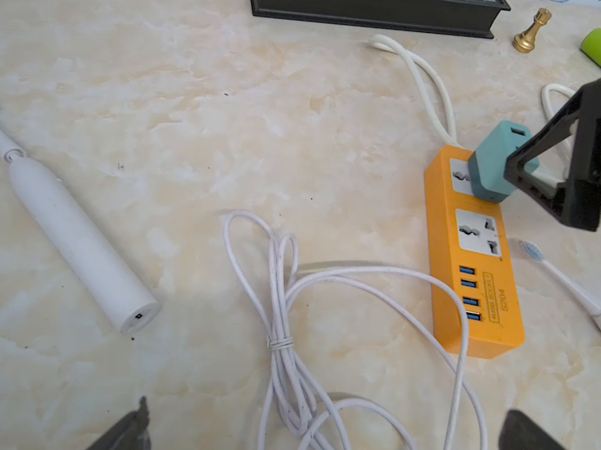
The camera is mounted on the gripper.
After a horizontal flip of this photo, the orange power strip would be on which side of the gripper: left or right?
Answer: Left.
Sweeping right in the camera image, does the gripper travel away from or toward the orange power strip?
Answer: Toward.
